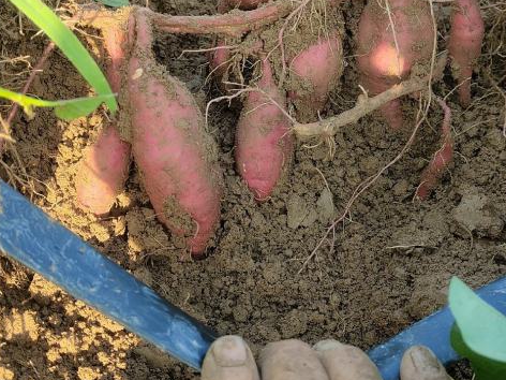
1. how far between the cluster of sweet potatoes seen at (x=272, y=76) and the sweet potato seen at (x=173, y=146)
69 mm
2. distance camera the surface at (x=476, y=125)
629 mm
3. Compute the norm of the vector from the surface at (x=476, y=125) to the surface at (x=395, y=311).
115 mm
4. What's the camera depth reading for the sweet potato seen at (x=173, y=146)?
570 mm
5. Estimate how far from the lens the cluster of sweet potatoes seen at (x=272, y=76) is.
604 mm
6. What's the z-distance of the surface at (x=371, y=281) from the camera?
597 mm
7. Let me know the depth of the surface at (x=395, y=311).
582 mm
